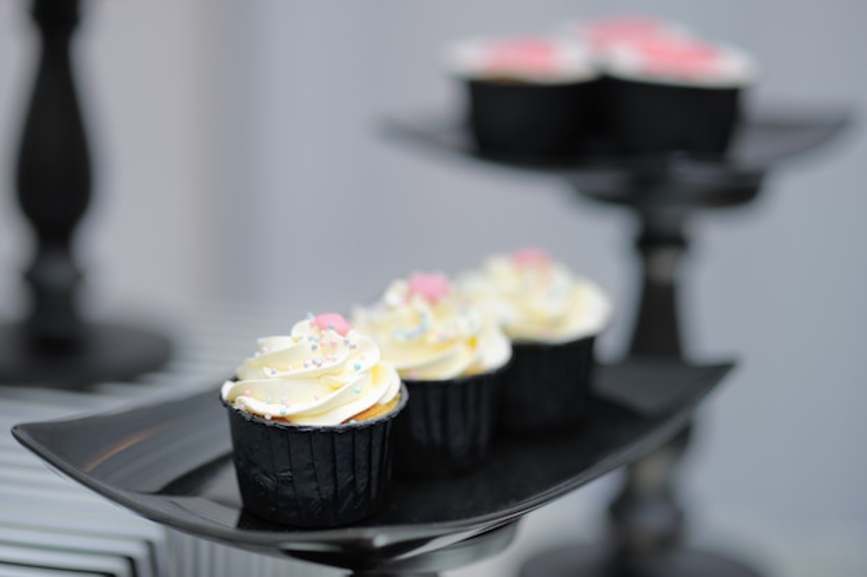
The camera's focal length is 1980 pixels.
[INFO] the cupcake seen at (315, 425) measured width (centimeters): 6.0
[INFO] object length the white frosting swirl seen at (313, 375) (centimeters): 6.4
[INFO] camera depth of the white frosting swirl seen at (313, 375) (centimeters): 74.3
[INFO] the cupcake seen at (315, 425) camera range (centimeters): 72.7
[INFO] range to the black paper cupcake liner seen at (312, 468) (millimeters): 727
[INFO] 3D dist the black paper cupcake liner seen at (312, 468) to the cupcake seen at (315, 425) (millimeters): 16
